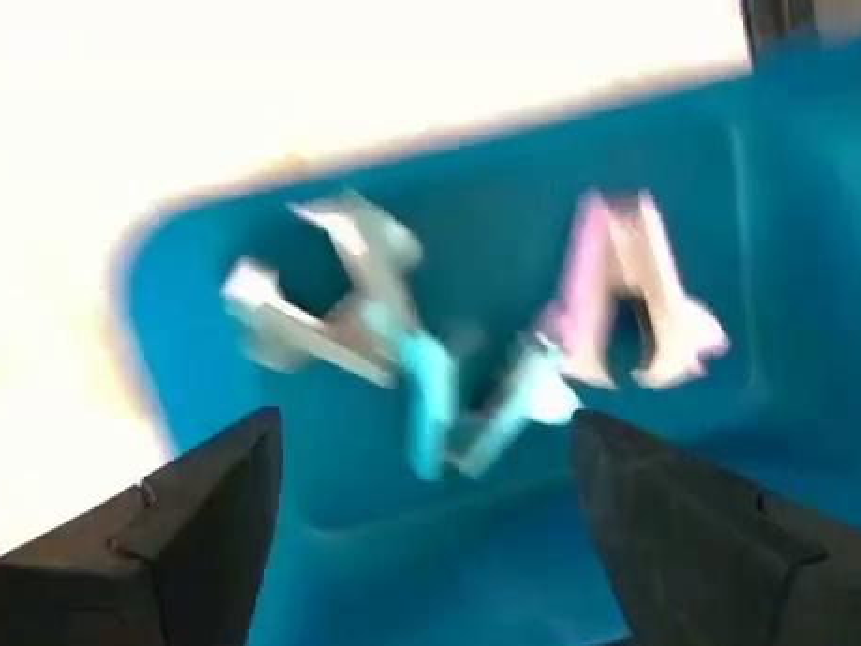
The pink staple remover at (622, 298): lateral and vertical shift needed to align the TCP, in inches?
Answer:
2.6 to the right; 0.2 up
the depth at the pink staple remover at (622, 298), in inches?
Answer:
7.4
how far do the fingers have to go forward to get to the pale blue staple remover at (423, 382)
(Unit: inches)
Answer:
2.2
